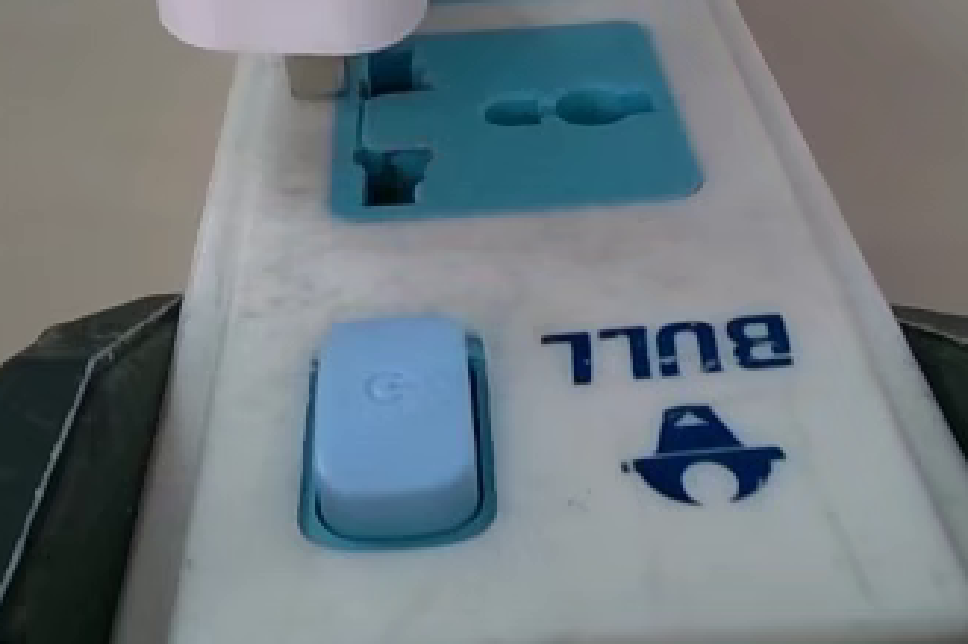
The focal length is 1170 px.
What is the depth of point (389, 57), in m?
0.119
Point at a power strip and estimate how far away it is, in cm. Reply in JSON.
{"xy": [525, 319], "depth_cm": 8.6}
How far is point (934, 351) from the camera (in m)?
0.083
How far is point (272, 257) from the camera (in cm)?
9.4
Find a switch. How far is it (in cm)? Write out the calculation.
Position in the image: (386, 424)
Endpoints: (310, 435), (474, 422)
Size in the image = sqrt((474 - 310)**2 + (435 - 422)**2) = 165 px
True size ~ 1.1 cm
Depth = focal length * true size / size in the image = 1170 * 1.1 / 165 = 7.8 cm
